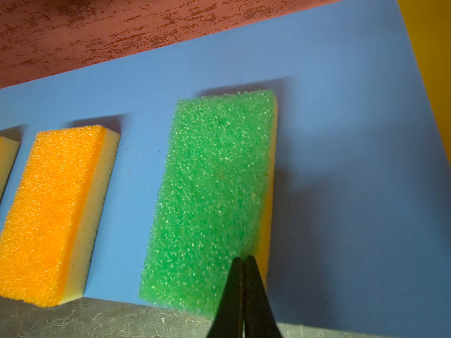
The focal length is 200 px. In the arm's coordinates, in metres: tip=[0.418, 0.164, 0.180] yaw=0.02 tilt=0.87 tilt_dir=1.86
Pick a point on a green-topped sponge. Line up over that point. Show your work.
Green-topped sponge: at (215, 184)
Spot straight below the gripper: (250, 264)
Offset right in the image ≈ -0.013 m
Offset up in the image ≈ 0.039 m
Image right, in the arm's axes = (cos(yaw), sin(yaw)) = (cos(0.02), sin(0.02)) = (1.000, 0.020)
Image up, in the arm's axes = (-sin(yaw), cos(yaw)) = (-0.020, 1.000)
Move = offset right × image right + offset up × image up = -0.013 × (1.000, 0.020) + 0.039 × (-0.020, 1.000) = (-0.014, 0.039) m
Target = tip + move = (0.418, 0.164) + (-0.014, 0.039) = (0.404, 0.203) m
Distance to move = √((-0.014)² + 0.039²) = 0.041 m
Lined up before the move (within 0.02 m)? 0.041 ≥ 0.02, so no
